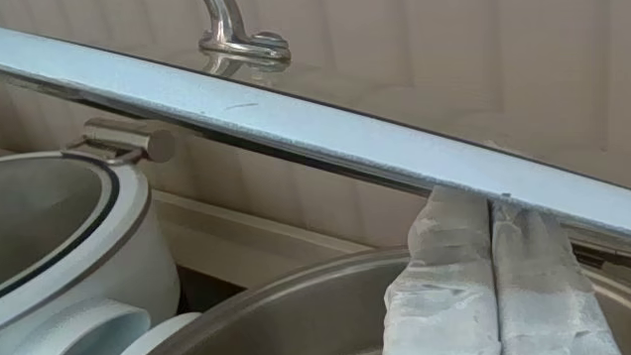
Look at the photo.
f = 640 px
Relative to the camera, the spot at pixel (173,30) sits at a depth of 0.65 metres.
The real-world distance between the spot at pixel (25,163) and the spot at pixel (173,30) is approximately 0.18 metres.
In this image, the depth of the spot at pixel (6,162) is roughly 0.66 metres.
Measured point to point, the spot at pixel (571,68) and the spot at pixel (6,162) are 0.52 metres apart.
From the viewpoint of this photo, the spot at pixel (25,163) is 0.64 metres away.
